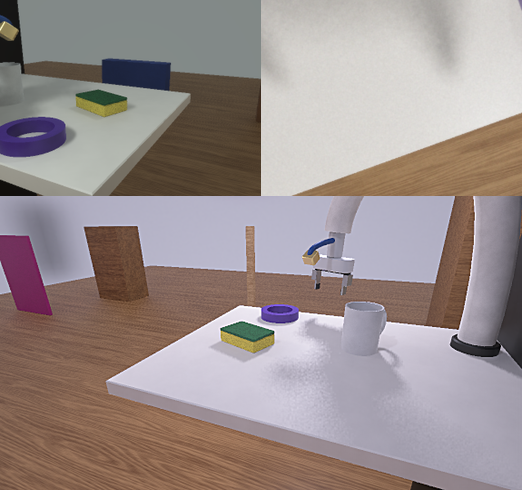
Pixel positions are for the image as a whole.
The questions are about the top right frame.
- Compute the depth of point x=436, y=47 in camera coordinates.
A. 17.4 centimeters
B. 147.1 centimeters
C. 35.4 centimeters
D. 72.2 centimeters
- A.
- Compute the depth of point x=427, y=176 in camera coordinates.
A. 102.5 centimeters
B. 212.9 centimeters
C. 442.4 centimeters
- A.
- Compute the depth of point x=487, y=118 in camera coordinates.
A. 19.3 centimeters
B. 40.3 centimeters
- A.
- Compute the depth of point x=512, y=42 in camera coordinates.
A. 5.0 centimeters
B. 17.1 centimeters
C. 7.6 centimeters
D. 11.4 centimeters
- B.
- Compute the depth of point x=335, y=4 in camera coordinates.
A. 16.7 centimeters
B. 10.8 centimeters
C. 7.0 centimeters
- A.
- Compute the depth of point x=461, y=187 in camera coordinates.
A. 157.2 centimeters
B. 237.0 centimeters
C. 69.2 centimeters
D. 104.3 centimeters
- D.
